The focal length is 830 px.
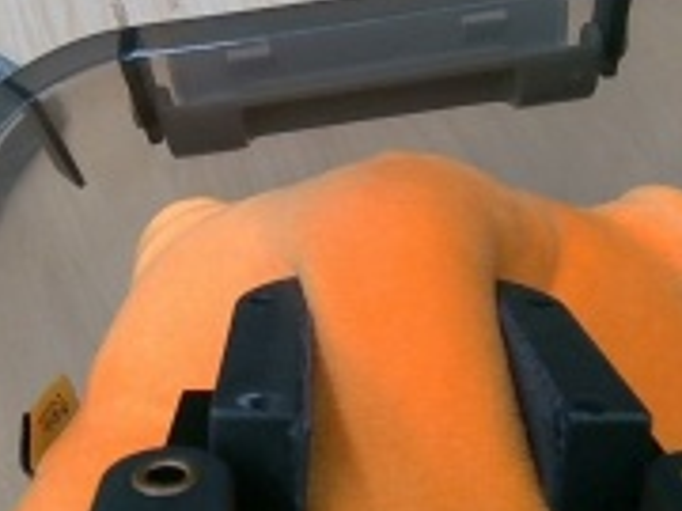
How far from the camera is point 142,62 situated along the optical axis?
0.16 metres

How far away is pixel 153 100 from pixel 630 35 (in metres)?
0.10

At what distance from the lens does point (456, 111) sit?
17.7cm

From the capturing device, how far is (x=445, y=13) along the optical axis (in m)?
0.16

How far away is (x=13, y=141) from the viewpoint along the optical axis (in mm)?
149

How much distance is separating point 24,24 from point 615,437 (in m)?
0.36

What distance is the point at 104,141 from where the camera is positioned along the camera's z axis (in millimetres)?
166

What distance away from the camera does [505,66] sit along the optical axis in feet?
0.55

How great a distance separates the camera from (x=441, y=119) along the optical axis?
17.7 centimetres

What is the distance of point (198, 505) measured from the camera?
62 mm

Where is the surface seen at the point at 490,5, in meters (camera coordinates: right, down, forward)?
(0.028, -0.047, 0.158)

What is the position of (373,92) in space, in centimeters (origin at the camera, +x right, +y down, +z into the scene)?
(0.6, -3.3, 17.0)

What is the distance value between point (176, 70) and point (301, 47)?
25 millimetres

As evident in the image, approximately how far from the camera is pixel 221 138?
6.84 inches

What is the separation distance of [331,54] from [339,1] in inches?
0.41

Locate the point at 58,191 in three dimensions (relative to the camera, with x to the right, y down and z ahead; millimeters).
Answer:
(-56, -13, 163)
